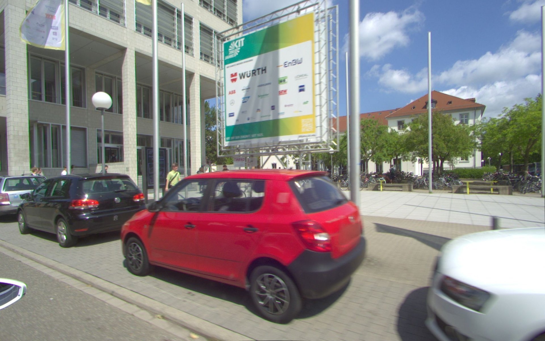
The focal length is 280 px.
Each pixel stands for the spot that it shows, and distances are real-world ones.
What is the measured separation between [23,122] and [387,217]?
54.7ft

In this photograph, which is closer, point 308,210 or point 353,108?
point 308,210

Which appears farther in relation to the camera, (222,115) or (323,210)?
(222,115)

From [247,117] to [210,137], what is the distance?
6680 centimetres

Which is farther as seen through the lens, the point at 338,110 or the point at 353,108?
the point at 338,110

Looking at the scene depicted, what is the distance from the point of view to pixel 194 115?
22180 mm

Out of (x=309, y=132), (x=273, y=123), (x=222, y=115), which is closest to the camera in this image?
(x=309, y=132)

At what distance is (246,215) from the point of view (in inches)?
156

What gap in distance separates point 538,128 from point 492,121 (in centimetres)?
400

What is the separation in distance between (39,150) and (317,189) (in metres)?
22.4

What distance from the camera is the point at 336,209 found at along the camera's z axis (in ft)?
9.91

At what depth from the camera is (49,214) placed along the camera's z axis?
5933mm

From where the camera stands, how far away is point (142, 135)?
2552 centimetres

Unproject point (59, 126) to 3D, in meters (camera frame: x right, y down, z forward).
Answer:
(-14.88, -3.29, 19.41)

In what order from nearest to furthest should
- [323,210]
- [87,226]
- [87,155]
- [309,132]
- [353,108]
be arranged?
[323,210]
[353,108]
[87,226]
[309,132]
[87,155]

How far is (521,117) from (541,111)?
3.42 ft

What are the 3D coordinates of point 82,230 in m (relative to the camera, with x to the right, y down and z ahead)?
(-3.85, 1.06, 5.65)

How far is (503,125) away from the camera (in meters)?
20.1

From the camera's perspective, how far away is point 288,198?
9.32ft

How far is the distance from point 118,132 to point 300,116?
20621 mm

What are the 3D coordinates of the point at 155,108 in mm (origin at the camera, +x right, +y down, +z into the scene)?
(-3101, -1724, 7401)

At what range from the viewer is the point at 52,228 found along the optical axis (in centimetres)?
620

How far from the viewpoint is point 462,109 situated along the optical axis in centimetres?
4756
